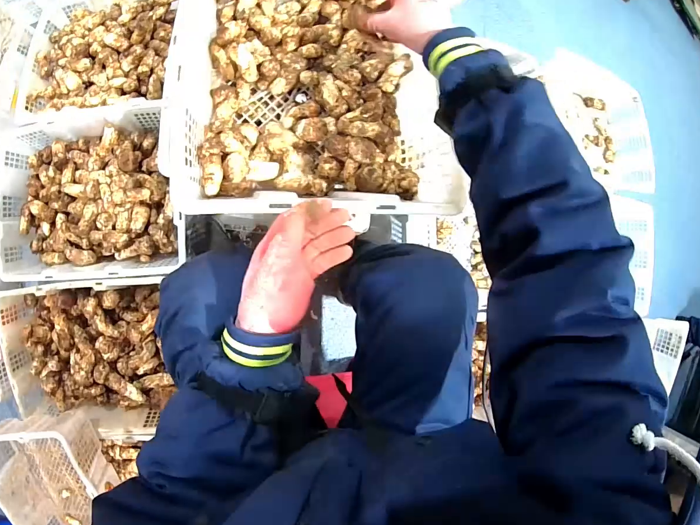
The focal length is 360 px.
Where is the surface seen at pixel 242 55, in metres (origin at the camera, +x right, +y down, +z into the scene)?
(-0.140, -0.293, 0.431)

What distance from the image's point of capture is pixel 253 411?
30.4 centimetres

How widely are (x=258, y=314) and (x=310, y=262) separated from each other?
0.09 meters

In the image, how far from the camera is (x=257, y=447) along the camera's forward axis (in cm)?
29.9

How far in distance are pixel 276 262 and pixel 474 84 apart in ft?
0.79

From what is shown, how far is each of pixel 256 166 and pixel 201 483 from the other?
15.02 inches

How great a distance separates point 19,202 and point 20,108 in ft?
0.74

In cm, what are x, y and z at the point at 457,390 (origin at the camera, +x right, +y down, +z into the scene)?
(14.0, 16.0, 42.6)

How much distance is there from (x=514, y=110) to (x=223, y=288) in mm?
323

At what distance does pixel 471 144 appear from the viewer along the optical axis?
305 millimetres

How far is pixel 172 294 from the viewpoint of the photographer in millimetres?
361

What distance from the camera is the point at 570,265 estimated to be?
239 mm

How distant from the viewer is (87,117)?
59.2cm

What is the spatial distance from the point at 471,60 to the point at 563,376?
10.72 inches

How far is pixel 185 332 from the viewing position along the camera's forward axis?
1.130 feet

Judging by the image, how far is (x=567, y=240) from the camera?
0.24 meters

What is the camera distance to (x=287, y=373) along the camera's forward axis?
1.053 feet

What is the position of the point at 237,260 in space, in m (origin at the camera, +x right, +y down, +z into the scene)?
(-0.117, -0.003, 0.369)
